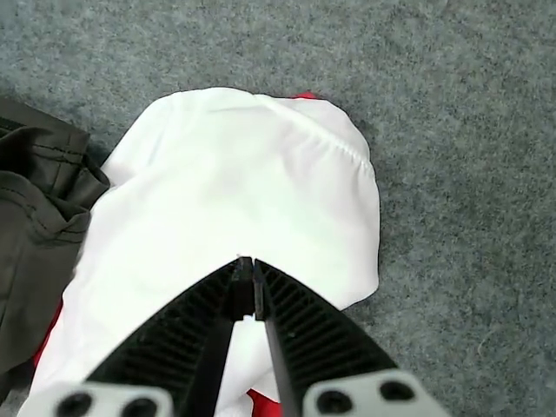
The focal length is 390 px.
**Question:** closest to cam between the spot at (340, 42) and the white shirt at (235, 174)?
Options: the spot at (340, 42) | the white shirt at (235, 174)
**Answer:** the white shirt at (235, 174)

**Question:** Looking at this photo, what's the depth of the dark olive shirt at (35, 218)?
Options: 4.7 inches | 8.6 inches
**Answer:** 8.6 inches

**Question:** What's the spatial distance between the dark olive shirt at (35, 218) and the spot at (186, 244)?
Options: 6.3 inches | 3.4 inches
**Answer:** 3.4 inches

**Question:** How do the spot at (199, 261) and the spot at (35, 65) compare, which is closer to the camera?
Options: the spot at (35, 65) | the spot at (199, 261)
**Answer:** the spot at (199, 261)

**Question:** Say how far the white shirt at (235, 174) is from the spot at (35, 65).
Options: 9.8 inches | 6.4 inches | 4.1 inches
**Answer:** 6.4 inches

